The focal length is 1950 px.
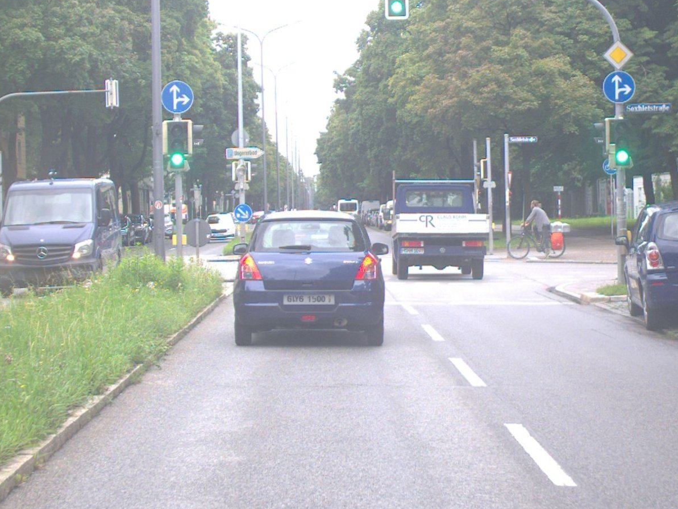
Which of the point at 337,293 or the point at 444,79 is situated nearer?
the point at 337,293

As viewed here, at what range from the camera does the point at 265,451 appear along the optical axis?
12344 millimetres

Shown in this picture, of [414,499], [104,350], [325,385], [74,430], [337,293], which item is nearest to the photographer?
[414,499]

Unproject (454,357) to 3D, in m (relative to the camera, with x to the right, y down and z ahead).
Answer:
(1.18, 1.04, 19.90)

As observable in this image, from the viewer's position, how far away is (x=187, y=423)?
13.8 m

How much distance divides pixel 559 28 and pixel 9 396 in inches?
2513

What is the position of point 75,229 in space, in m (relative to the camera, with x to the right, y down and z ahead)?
(-5.14, -0.48, 37.94)

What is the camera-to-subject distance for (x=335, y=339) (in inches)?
888

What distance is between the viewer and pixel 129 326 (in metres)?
18.3

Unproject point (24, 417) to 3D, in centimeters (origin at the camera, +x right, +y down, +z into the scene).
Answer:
(-186, 96, 1153)

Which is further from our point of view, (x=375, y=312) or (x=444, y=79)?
(x=444, y=79)

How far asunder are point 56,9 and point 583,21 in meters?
19.4

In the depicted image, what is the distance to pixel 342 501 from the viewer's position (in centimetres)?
1012

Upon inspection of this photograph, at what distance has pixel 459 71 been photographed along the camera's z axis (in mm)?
71705

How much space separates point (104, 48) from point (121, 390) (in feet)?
179

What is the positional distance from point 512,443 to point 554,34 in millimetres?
60178

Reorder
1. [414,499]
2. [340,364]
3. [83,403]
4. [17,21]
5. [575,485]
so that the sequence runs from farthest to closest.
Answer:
[17,21] > [340,364] > [83,403] > [575,485] > [414,499]

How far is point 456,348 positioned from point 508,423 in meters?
7.07

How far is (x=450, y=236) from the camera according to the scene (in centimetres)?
4157

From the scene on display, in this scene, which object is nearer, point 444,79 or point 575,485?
point 575,485

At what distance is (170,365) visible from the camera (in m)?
18.4

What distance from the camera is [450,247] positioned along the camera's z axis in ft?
136

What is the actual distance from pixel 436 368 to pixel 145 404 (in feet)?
14.2
